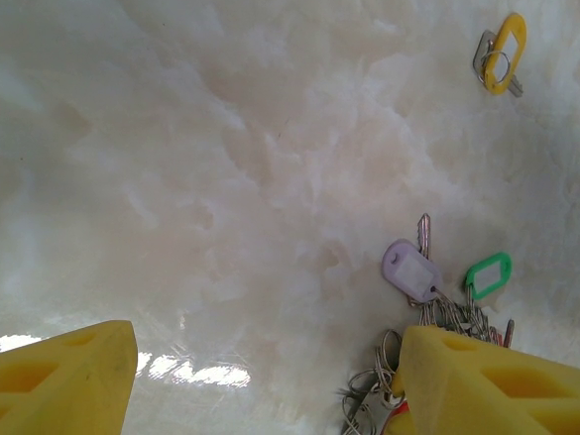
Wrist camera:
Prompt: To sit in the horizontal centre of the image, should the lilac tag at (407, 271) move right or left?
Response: Left.

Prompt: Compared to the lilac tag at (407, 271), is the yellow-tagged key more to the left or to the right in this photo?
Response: Right.

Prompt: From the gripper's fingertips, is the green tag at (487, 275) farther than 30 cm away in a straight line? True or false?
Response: False.

